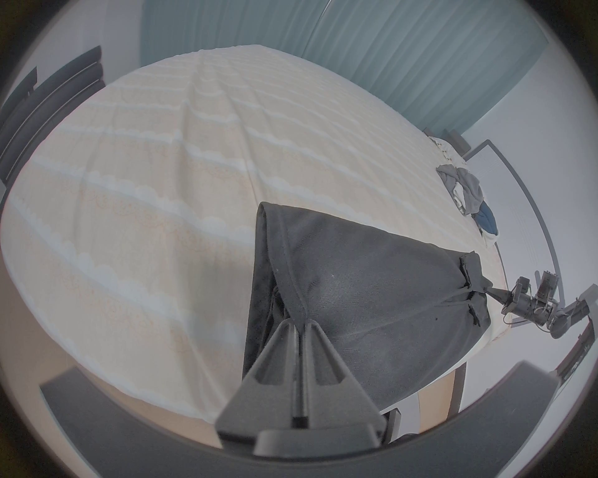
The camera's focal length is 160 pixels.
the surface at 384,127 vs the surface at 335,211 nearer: surface at 335,211
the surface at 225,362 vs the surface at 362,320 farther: surface at 362,320
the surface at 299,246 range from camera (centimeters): 13.8
